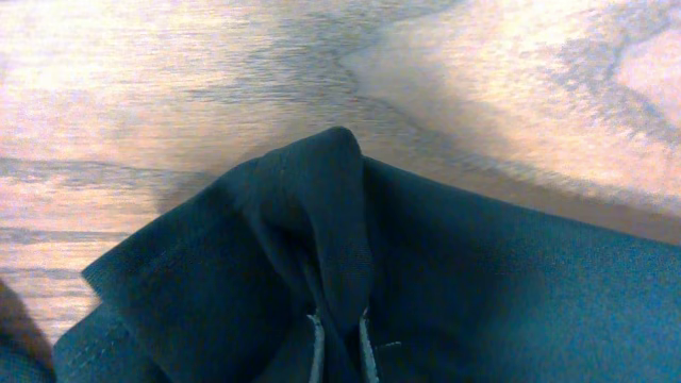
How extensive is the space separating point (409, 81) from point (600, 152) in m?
0.064

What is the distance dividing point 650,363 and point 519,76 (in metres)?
0.093

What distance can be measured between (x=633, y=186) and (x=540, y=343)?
0.185 ft

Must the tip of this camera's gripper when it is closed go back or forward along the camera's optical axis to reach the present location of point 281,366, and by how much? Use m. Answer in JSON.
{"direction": "back", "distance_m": 0.037}

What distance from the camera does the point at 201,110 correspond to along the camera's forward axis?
109mm

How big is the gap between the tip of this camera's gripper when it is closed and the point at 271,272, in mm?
24

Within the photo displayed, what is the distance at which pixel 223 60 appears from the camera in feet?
0.365

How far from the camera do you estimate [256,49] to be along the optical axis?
0.112 m

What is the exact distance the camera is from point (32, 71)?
0.111 m

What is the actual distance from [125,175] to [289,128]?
0.175 feet

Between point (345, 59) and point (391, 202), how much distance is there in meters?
0.049

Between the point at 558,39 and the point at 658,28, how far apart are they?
33 millimetres

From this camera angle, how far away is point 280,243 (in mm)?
103

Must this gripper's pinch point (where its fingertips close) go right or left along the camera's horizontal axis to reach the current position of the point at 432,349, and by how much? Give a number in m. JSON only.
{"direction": "right", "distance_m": 0.027}

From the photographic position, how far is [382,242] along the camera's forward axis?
104 mm

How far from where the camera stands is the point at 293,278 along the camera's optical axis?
0.336 ft

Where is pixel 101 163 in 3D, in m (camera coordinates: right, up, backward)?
(-0.076, 0.009, -0.107)

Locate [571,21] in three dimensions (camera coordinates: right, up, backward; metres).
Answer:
(0.075, 0.056, -0.113)

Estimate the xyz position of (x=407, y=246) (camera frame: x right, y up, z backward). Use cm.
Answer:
(1.9, -1.6, -10.4)

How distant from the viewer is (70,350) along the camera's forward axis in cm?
9.8

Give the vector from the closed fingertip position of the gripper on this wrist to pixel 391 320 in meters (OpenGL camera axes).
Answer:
(0.015, -0.005, -0.008)

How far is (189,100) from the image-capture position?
110mm
